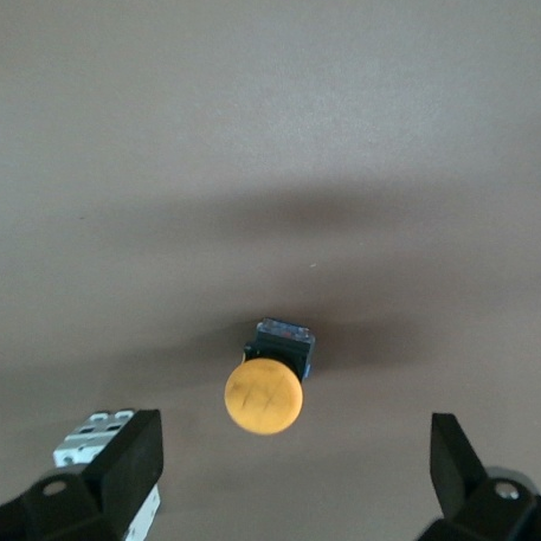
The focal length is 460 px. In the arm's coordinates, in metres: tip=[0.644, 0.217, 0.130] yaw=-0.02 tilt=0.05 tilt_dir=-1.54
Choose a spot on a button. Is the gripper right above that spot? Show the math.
Button: at (264, 395)
Going straight down, the gripper lands at: (311, 315)
Gap right in the image ≈ -0.021 m
Gap up in the image ≈ -0.017 m
Image right, in the arm's axes = (cos(yaw), sin(yaw)) = (cos(-0.02), sin(-0.02)) = (1.000, -0.020)
Image up, in the arm's axes = (-sin(yaw), cos(yaw)) = (0.020, 1.000)
Move = gap right × image right + gap up × image up = -0.021 × (1.000, -0.020) + (-0.017) × (0.020, 1.000) = (-0.021, -0.017) m
New position = tip + move = (0.644, 0.217) + (-0.021, -0.017) = (0.623, 0.200) m
Length of the move = √((-0.021)² + (-0.017)²) = 0.027 m
Lined up (within 0.02 m)? 0.027 ≥ 0.02, so no
